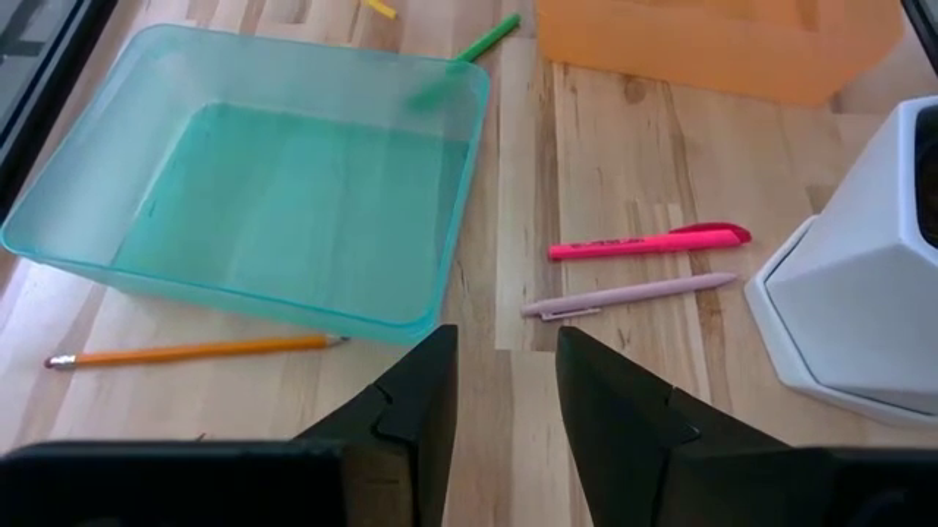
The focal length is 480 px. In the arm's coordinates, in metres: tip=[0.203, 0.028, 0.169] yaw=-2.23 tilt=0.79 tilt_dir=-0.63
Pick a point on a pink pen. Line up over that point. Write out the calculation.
Pink pen: at (581, 305)
Where the gripper would land: (500, 437)
Error right in the picture ≈ 0.055 m
Error up in the picture ≈ 0.081 m
Picture right, in the arm's axes = (cos(yaw), sin(yaw)) = (cos(-2.23), sin(-2.23)) = (-0.612, -0.790)
Picture up, in the arm's axes = (-sin(yaw), cos(yaw)) = (0.790, -0.612)
Move = error right · picture right + error up · picture up = 0.055 · (-0.612, -0.790) + 0.081 · (0.790, -0.612) = (0.030, -0.093) m
Goal = tip + move = (0.203, 0.028) + (0.030, -0.093) = (0.233, -0.065) m
Distance to move = √(0.030² + (-0.093)²) = 0.098 m
Lined up already (within 0.02 m)? 0.098 ≥ 0.02, so no
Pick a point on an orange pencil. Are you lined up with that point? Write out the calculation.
Orange pencil: at (151, 356)
Where the gripper would land: (500, 437)
Error right in the picture ≈ -0.221 m
Error up in the picture ≈ 0.049 m
Picture right, in the arm's axes = (cos(yaw), sin(yaw)) = (cos(-2.23), sin(-2.23)) = (-0.612, -0.790)
Picture up, in the arm's axes = (-sin(yaw), cos(yaw)) = (0.790, -0.612)
Move = error right · picture right + error up · picture up = -0.221 · (-0.612, -0.790) + 0.049 · (0.790, -0.612) = (0.174, 0.145) m
Goal = tip + move = (0.203, 0.028) + (0.174, 0.145) = (0.377, 0.173) m
Distance to move = √(0.174² + 0.145²) = 0.226 m
Lined up (within 0.02 m)? 0.226 ≥ 0.02, so no
